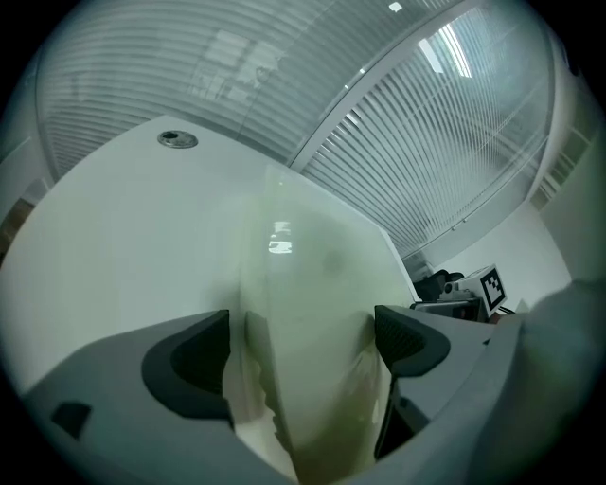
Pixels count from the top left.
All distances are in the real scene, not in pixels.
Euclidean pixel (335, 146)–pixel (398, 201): 37 cm
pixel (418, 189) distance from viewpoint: 48 cm
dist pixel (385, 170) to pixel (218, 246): 52 cm
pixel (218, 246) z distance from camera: 11 cm
